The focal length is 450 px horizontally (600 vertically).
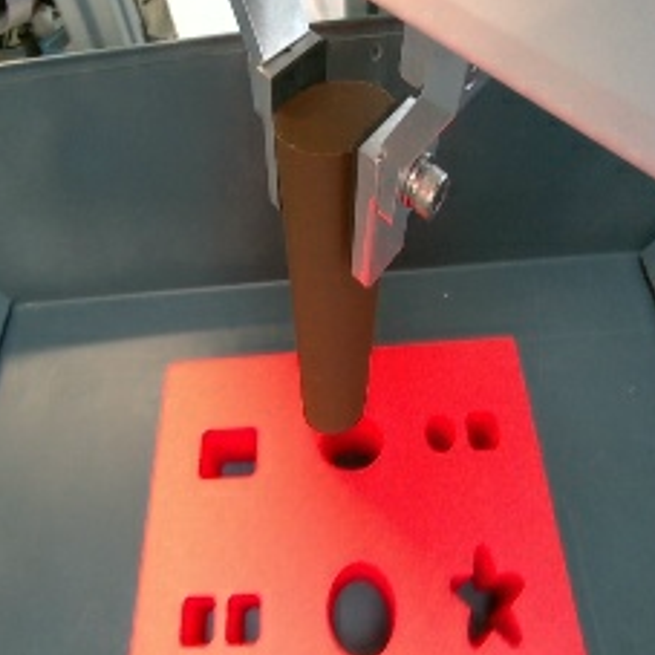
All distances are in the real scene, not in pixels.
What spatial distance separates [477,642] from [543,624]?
0.041 meters

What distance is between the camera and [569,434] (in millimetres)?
317

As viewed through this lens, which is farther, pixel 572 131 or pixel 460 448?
pixel 572 131

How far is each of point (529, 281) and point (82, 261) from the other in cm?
36.6

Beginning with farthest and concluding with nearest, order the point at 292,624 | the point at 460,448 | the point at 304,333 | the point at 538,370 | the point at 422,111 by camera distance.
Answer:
the point at 538,370 > the point at 460,448 > the point at 292,624 > the point at 304,333 > the point at 422,111

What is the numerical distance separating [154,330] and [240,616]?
18.6 cm

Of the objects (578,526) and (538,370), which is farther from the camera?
(538,370)

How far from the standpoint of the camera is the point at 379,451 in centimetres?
29.2

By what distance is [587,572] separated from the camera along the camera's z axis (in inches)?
11.14

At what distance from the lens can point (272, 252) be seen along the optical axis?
363 millimetres

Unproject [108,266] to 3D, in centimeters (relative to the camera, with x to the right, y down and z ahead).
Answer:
(-18.3, -3.8, 36.6)

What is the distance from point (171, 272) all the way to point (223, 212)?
6.8 cm

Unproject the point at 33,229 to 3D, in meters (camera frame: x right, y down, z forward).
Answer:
(-0.233, -0.058, 0.342)

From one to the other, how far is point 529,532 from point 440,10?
9.02 inches

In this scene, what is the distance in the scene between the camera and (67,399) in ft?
1.128

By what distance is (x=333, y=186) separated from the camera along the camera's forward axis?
0.125 metres

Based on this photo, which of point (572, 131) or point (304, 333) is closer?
point (304, 333)

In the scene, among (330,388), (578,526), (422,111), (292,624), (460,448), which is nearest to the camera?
(422,111)

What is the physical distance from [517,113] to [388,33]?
0.098 metres

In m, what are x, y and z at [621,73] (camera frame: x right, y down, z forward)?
(0.040, -0.026, 0.062)

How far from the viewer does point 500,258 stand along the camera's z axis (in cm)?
37.3

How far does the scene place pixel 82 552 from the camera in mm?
299

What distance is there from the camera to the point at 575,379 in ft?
1.092
